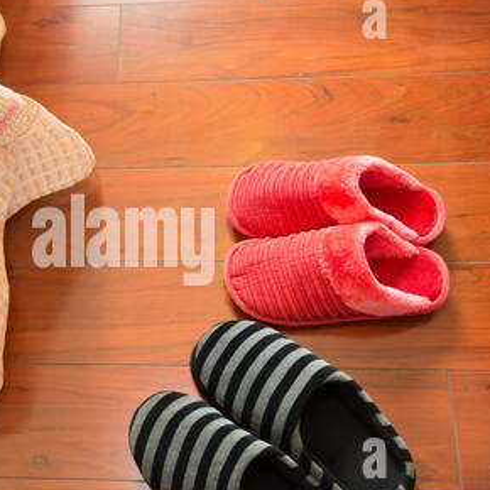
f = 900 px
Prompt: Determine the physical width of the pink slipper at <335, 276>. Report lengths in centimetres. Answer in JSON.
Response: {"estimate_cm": 10.8}

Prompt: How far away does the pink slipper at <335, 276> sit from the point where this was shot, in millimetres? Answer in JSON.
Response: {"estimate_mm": 1001}

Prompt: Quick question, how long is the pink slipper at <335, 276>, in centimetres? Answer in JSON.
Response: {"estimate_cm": 25.5}

